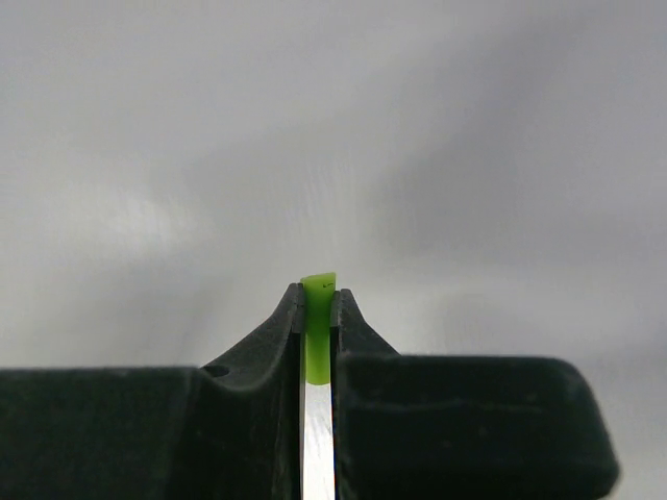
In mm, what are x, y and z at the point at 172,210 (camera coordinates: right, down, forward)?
(-104, -22, 251)

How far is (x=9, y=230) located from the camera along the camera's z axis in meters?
0.27

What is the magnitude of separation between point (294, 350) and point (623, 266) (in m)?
0.19

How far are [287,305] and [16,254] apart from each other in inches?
9.63

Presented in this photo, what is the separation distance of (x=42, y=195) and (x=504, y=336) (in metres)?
0.30

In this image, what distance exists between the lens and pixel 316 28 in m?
0.24

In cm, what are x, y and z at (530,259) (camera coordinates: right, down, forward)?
(10.1, 0.7, 21.8)

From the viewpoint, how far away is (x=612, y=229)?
0.21m

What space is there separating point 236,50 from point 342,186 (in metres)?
0.11

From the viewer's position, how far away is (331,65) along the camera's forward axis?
0.24 m

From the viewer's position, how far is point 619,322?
21.0cm

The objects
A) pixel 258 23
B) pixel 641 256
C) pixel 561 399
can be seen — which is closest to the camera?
pixel 561 399

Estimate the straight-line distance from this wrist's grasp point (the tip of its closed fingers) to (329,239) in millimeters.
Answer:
89

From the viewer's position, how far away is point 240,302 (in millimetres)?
242

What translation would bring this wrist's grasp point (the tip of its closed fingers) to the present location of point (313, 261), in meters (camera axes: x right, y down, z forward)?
(-0.013, -0.008, 0.087)

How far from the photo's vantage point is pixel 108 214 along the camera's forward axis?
25.8 cm

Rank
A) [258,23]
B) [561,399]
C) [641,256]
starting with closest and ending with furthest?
1. [561,399]
2. [641,256]
3. [258,23]

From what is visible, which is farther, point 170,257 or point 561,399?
point 170,257

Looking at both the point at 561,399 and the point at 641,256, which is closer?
the point at 561,399

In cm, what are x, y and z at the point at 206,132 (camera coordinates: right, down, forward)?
(-8.2, -7.0, 25.0)

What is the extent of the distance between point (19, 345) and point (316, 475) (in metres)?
0.21

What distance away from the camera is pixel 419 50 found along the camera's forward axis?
0.23m

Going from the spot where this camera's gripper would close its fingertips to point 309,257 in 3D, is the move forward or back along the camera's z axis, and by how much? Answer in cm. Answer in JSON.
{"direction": "forward", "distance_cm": 8.7}

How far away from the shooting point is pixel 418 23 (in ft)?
0.77

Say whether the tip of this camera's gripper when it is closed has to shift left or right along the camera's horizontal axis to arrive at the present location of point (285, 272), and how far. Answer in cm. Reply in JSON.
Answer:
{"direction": "left", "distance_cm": 3.0}

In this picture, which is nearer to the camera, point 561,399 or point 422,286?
point 561,399

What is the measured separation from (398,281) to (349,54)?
0.443 ft
